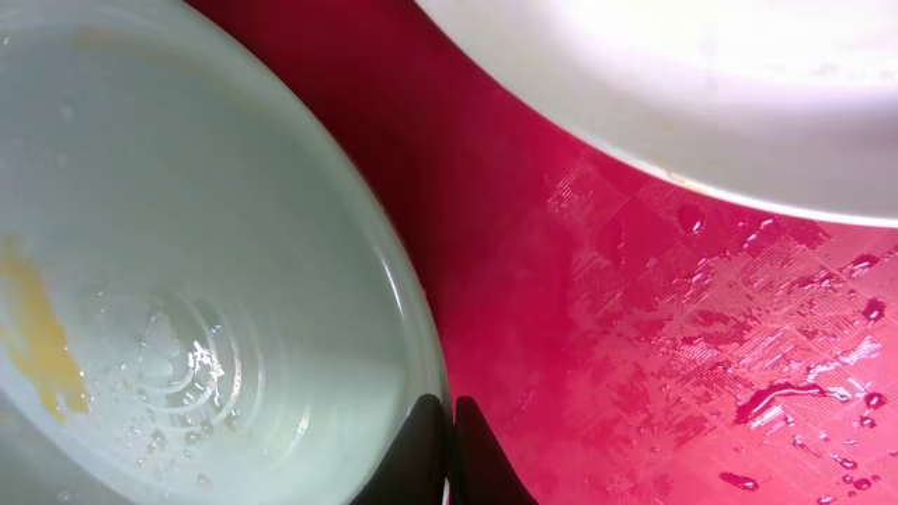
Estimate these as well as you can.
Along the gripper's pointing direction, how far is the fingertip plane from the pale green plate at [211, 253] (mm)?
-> 29 millimetres.
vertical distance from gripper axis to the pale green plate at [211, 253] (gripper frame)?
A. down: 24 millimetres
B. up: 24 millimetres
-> B.
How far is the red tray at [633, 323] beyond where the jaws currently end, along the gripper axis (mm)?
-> 9 millimetres.
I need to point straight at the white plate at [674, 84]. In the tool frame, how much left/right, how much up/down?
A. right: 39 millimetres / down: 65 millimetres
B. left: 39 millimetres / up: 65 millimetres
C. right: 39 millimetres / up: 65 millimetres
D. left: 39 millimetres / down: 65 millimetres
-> C.
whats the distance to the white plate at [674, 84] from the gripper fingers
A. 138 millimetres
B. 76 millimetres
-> B.
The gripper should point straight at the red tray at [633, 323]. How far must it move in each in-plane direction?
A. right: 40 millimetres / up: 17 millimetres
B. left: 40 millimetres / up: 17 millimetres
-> A.
